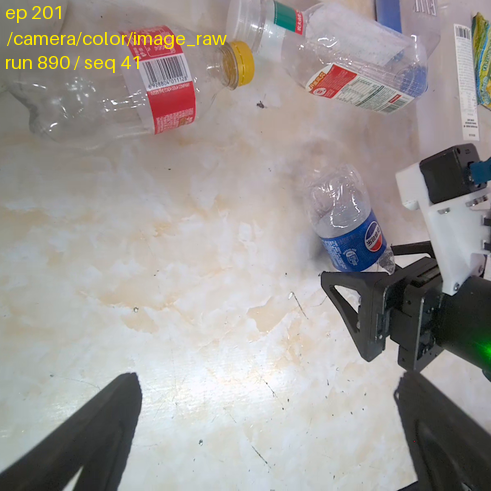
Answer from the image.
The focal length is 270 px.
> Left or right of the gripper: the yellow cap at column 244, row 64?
left
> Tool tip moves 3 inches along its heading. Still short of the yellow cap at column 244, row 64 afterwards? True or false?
true
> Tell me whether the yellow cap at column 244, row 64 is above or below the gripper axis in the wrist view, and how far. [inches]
up 4.0 inches
